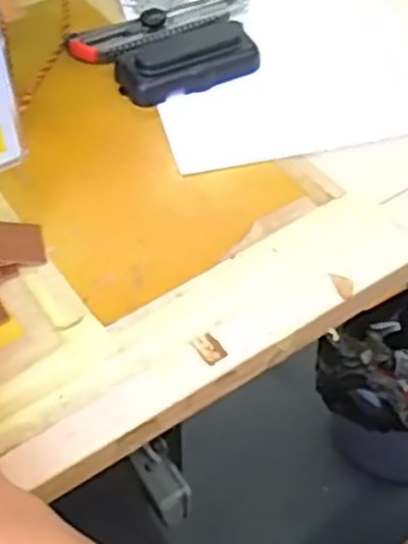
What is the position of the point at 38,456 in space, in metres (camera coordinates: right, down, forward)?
(-0.084, 0.093, 0.388)

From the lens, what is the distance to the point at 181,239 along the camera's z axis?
476 mm

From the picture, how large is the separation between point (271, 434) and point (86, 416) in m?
0.886

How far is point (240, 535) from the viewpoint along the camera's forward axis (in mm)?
1237

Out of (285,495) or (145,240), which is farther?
(285,495)

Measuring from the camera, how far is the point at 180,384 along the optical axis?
0.417 metres

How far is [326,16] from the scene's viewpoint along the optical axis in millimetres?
625

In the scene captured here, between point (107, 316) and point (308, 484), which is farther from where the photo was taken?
point (308, 484)

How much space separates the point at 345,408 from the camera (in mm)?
1033

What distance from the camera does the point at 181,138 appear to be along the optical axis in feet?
1.739

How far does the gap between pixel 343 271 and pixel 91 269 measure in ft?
0.500

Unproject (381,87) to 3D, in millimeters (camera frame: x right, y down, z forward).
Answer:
(134, -140, 575)

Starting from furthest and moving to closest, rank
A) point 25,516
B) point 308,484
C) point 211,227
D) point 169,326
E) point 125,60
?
point 308,484
point 125,60
point 211,227
point 169,326
point 25,516

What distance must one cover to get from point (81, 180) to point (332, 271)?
17.5cm

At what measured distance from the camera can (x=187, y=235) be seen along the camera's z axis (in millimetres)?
478

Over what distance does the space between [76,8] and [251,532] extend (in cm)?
89.2

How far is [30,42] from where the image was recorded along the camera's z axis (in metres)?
0.599

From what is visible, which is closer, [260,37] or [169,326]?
[169,326]

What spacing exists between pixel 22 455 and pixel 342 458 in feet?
3.010

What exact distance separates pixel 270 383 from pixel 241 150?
773mm

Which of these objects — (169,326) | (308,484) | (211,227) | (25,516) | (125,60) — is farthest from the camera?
(308,484)

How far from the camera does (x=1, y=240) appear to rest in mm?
460

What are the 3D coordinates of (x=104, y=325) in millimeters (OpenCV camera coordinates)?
(-57, 30, 432)
